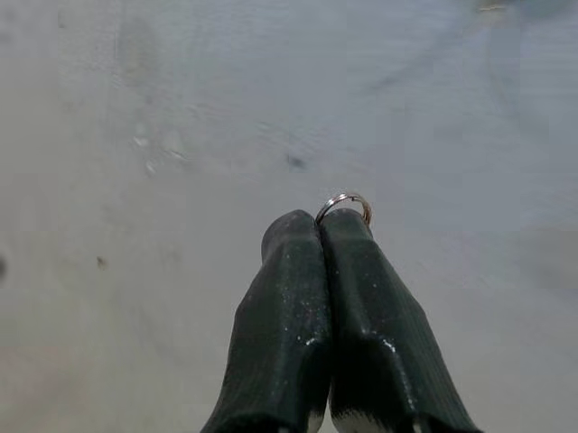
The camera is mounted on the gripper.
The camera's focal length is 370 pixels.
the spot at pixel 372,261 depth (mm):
69
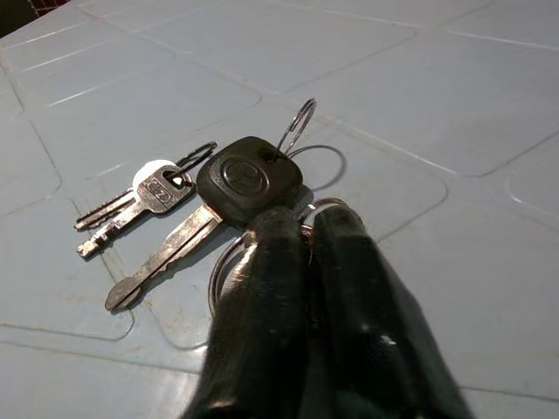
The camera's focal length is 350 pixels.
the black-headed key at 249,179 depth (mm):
118
